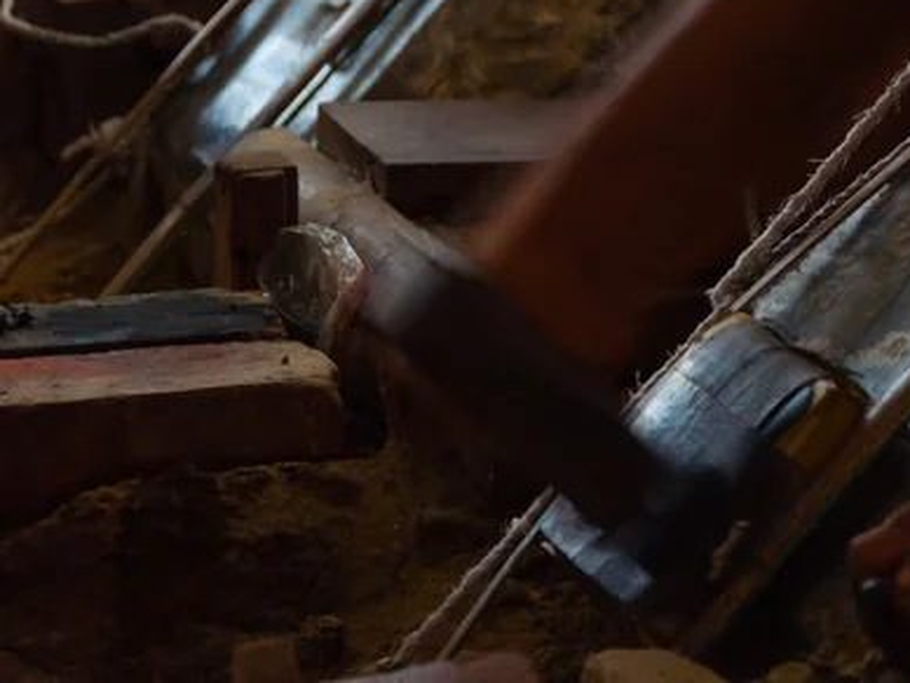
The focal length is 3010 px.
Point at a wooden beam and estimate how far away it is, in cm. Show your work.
Location: (442, 146)
Edges: (322, 151), (561, 139)
Size in pixels = √((561 - 322)² + (151 - 139)²) = 239 px
Real size ≈ 12.8 cm
Distance = focal length × real size / size in pixels = 3010 × 12.8 / 239 = 161.2 cm
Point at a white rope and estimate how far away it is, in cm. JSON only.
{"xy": [777, 242], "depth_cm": 133.0}
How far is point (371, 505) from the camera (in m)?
1.43
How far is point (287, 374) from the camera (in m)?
1.24
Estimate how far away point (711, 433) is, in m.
1.22
